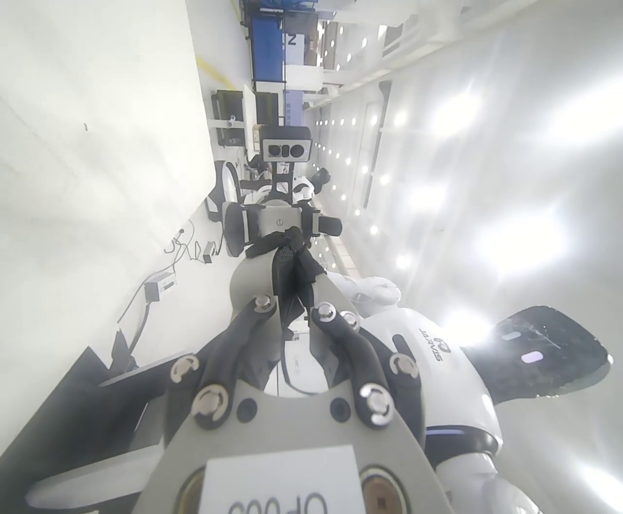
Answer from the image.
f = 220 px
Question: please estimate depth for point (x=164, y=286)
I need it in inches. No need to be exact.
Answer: Maybe 61 inches.

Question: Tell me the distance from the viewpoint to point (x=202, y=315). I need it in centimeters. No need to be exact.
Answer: Roughly 240 centimeters from the viewpoint.

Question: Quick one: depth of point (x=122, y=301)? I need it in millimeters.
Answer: It's roughly 313 millimeters from the lens.

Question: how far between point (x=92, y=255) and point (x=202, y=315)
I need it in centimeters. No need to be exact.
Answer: About 239 centimeters apart.

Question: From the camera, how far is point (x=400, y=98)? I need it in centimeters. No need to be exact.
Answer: It's 482 centimeters away.

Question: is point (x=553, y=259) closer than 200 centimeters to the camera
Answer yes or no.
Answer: no

